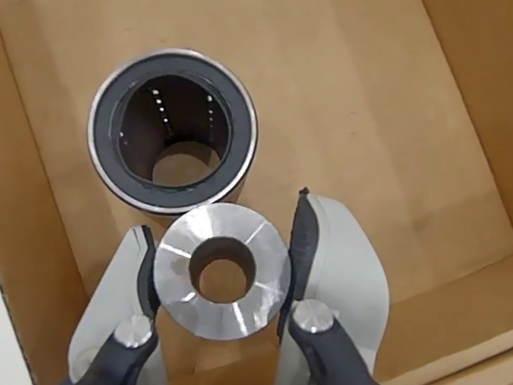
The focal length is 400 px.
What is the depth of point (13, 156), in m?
0.157
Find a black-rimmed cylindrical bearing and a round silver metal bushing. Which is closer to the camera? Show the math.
Black-rimmed cylindrical bearing: at (175, 101), depth ≈ 13.6 cm
Round silver metal bushing: at (238, 236), depth ≈ 11.2 cm
Comparison: 11.2 < 13.6
Closer to the camera: round silver metal bushing
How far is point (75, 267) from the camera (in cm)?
17.8
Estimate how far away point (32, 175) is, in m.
0.167
